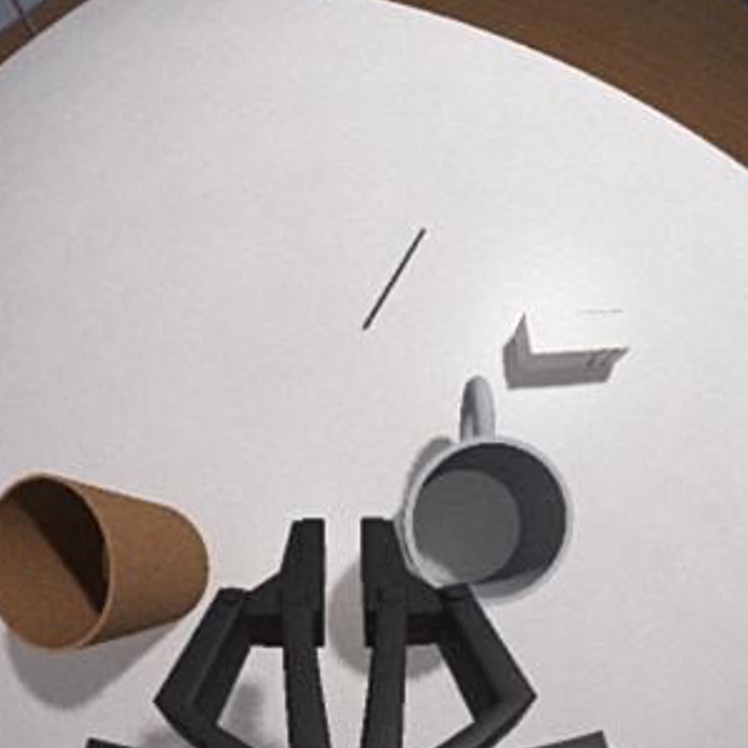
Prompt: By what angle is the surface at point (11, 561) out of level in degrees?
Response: 90 degrees.

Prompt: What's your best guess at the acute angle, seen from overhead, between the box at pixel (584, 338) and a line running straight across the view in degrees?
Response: 2 degrees.

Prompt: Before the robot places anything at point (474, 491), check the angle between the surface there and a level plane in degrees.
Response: 0 degrees.

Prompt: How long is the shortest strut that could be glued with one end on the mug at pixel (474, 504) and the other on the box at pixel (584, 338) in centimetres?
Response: 4.2cm.

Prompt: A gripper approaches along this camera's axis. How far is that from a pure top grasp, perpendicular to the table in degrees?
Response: 20 degrees.

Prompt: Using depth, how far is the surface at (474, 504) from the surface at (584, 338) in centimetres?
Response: 11.3cm.

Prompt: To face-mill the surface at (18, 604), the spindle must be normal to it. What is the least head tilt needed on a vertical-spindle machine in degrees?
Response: 90 degrees.

